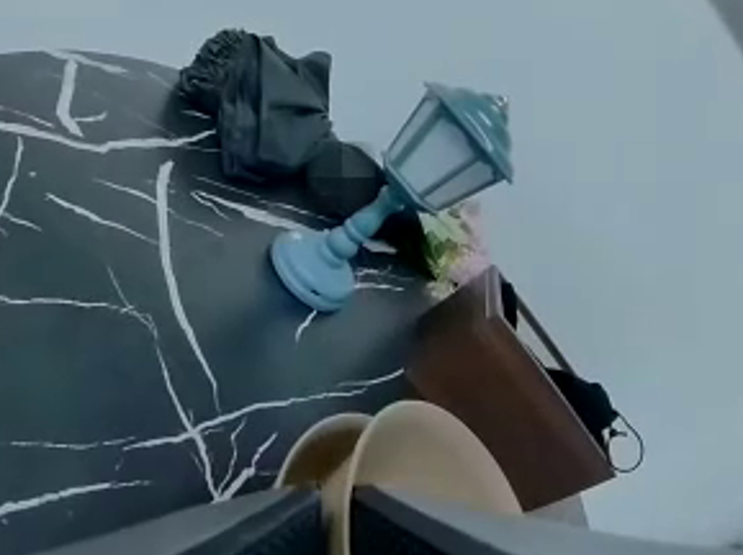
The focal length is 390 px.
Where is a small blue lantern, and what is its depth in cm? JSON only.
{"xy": [448, 152], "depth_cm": 21.3}
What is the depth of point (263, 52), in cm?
31.2
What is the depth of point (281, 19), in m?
0.534
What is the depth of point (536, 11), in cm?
43.6
